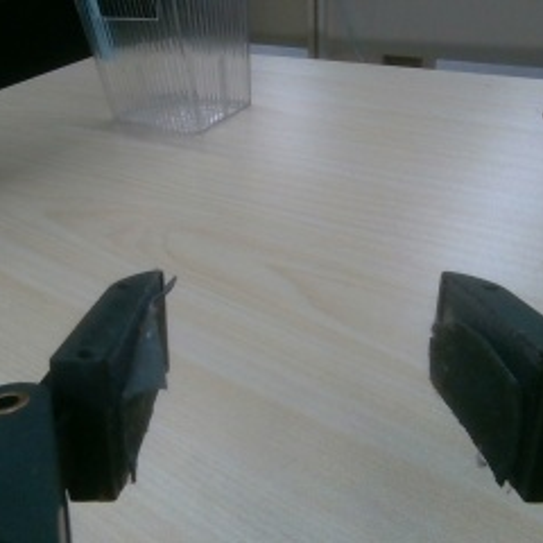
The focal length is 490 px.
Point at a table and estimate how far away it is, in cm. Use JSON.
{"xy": [320, 204], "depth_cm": 29.3}
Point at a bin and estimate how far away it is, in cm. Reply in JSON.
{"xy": [173, 69], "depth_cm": 36.3}
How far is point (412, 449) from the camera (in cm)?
16.6
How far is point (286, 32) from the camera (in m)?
1.801
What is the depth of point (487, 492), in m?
0.152
